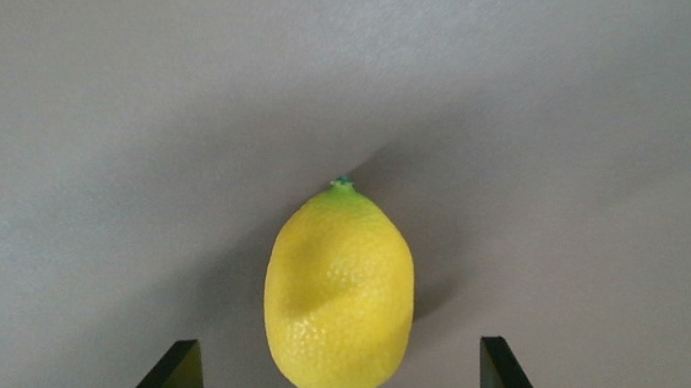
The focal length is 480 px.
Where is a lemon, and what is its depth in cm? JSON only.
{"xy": [338, 287], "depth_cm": 16.4}
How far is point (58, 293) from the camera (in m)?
0.22
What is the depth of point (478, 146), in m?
0.21
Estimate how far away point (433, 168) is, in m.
0.22
